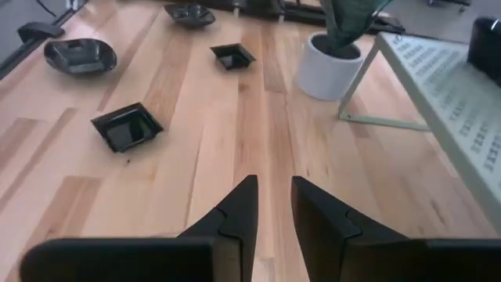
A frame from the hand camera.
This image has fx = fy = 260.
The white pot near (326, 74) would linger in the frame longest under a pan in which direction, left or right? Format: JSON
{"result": "right"}
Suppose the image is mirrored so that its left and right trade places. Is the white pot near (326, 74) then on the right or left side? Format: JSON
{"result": "left"}
